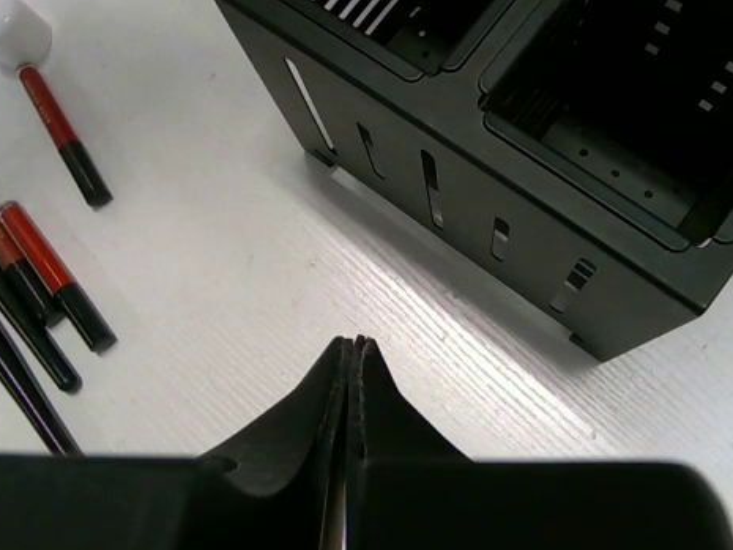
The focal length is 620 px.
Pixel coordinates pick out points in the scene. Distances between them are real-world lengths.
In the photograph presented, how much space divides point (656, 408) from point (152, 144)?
294 mm

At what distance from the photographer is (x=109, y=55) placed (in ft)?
1.211

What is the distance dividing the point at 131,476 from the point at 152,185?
0.332 m

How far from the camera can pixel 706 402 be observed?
0.269 metres

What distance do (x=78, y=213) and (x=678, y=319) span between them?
1.010 feet

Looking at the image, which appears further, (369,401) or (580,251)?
(580,251)

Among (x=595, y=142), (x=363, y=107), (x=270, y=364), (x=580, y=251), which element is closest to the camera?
(x=580, y=251)

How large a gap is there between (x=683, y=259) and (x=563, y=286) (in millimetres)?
60

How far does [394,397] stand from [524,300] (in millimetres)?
201

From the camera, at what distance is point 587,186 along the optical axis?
171 millimetres

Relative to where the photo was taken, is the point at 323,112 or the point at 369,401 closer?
the point at 369,401

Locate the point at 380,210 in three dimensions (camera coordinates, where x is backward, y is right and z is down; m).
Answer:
(-0.317, 0.007, -0.033)

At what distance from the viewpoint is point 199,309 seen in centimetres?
32.1

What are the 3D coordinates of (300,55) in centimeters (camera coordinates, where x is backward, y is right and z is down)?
(-20.4, -2.2, -7.2)

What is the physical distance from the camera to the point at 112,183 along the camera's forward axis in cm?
34.7

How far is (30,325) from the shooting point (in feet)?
1.061

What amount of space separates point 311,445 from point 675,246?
4.87 inches

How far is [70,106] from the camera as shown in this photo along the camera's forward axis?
36.5cm

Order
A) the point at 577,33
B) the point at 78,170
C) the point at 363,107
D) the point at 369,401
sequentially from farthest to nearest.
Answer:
the point at 78,170, the point at 577,33, the point at 363,107, the point at 369,401

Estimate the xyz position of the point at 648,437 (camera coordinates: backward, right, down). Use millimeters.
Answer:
(-270, 126, 73)

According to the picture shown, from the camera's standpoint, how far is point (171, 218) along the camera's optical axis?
1.103 ft

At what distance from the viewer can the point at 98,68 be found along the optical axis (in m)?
0.368

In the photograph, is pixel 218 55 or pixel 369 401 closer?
pixel 369 401
